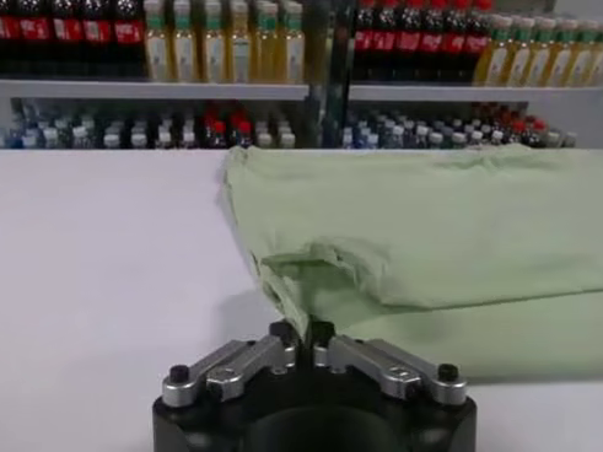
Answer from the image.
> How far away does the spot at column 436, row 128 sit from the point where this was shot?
From the viewpoint of this photo, the spot at column 436, row 128 is 142.8 centimeters away.
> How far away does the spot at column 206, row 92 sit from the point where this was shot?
From the viewpoint of this photo, the spot at column 206, row 92 is 108.3 centimeters away.
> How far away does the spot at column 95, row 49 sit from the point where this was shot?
From the viewpoint of this photo, the spot at column 95, row 49 is 99.8 centimeters away.
